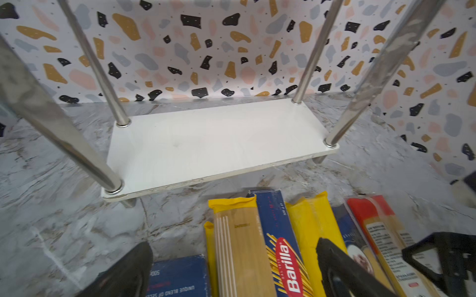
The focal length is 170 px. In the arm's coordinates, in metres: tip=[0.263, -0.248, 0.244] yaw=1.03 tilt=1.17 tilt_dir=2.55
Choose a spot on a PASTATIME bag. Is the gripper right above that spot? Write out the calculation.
PASTATIME bag: at (242, 244)
Where the gripper would land: (220, 281)
Gap right in the picture: about 0.032 m
Gap up in the picture: about 0.044 m
Picture right, in the arm's axes = (cos(yaw), sin(yaw)) = (cos(1.03), sin(1.03)) = (0.515, 0.857)
Picture up, in the arm's axes = (-sin(yaw), cos(yaw)) = (-0.857, 0.515)
Move = gap right * picture right + gap up * picture up = 0.032 * (0.515, 0.857) + 0.044 * (-0.857, 0.515) = (-0.021, 0.050) m
Target = tip + move = (0.263, -0.248) + (-0.021, 0.050) = (0.242, -0.198) m
Length of the move = sqrt((-0.021)^2 + 0.050^2) = 0.054 m
Lined up (within 0.02 m)? 0.054 >= 0.02, so no
